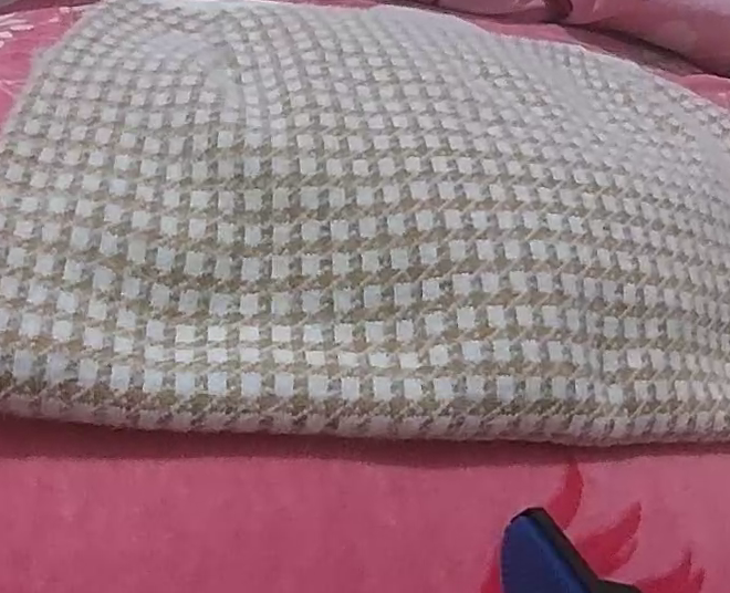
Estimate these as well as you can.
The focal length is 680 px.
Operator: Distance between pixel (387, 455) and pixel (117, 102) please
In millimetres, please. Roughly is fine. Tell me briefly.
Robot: 196 millimetres or so.
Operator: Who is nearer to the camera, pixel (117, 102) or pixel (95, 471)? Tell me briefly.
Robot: Pixel (95, 471).
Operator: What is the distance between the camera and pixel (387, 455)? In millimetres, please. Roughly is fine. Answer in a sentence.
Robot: Its depth is about 247 millimetres.
